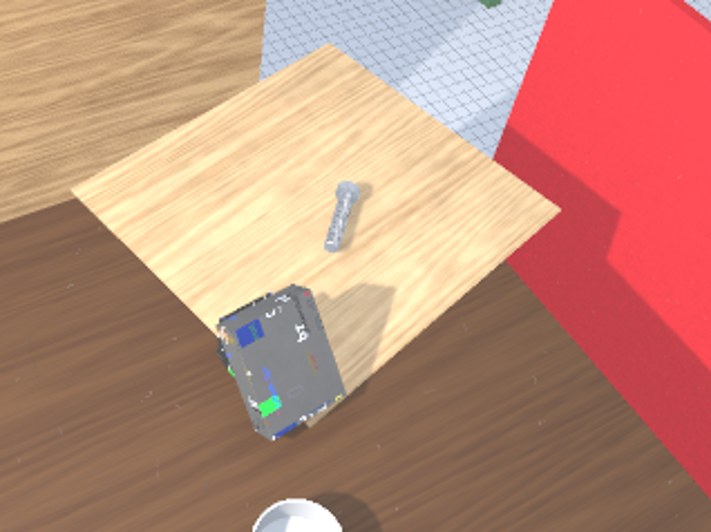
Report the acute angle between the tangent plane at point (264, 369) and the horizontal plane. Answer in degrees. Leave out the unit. 49
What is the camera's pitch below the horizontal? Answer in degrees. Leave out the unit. 52
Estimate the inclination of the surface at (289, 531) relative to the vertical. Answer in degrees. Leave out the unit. 90
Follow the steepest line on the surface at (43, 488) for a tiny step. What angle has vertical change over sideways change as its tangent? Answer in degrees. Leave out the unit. 0
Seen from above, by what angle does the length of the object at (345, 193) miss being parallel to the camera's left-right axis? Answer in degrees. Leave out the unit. 78
